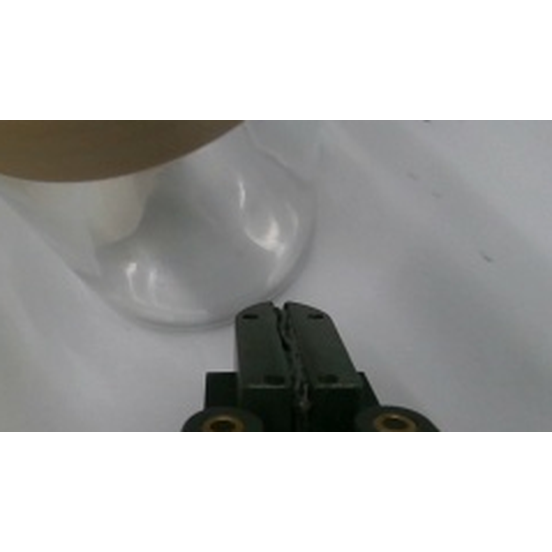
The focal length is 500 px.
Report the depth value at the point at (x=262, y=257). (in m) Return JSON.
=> {"value_m": 0.156}
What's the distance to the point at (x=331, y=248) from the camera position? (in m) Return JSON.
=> {"value_m": 0.158}
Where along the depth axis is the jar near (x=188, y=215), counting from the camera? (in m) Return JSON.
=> {"value_m": 0.162}
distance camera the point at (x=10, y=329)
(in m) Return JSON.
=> {"value_m": 0.152}
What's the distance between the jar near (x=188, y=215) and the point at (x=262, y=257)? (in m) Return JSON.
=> {"value_m": 0.028}
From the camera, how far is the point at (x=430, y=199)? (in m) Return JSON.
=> {"value_m": 0.164}
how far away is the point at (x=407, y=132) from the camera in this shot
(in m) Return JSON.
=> {"value_m": 0.175}
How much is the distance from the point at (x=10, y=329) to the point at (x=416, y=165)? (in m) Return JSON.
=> {"value_m": 0.141}
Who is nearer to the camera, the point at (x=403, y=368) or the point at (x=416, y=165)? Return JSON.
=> {"value": "point at (x=403, y=368)"}
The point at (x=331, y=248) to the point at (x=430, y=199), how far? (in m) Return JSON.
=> {"value_m": 0.035}
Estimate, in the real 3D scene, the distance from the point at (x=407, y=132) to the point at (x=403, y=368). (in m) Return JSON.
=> {"value_m": 0.082}
